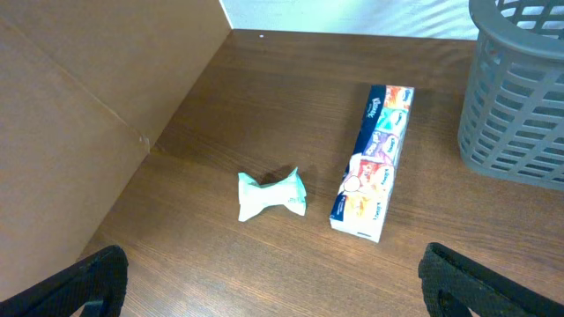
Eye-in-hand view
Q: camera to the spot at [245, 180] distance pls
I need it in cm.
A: ~49.6 cm
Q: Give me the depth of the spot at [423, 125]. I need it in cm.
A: ~51.2 cm
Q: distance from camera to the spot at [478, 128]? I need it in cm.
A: ~35.7 cm
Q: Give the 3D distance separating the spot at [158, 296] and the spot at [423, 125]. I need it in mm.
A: ~549 mm
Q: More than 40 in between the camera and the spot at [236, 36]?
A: No
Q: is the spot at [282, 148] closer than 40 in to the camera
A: Yes
